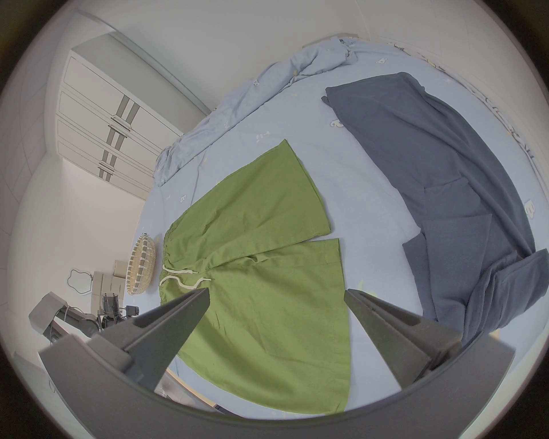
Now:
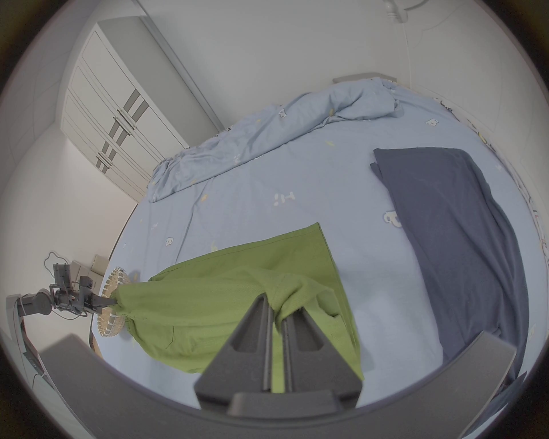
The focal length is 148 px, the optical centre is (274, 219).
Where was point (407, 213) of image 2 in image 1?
[346, 116]
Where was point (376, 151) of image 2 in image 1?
[327, 89]
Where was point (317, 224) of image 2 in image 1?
[285, 140]
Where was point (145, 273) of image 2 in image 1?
[166, 228]
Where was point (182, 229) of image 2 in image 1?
[192, 186]
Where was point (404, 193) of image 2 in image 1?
[344, 106]
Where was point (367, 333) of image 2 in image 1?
[326, 189]
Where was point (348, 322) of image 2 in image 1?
[313, 186]
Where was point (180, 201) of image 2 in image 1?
[186, 171]
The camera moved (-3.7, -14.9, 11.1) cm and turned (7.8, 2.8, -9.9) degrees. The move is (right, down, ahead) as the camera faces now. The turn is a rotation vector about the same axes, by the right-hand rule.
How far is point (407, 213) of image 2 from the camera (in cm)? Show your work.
Match in image 1: (346, 116)
Lens distortion: too large to triangulate
Depth: about 19.1 cm
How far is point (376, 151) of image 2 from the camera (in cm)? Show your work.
Match in image 1: (327, 89)
Lens distortion: too large to triangulate
Depth: about 28.6 cm
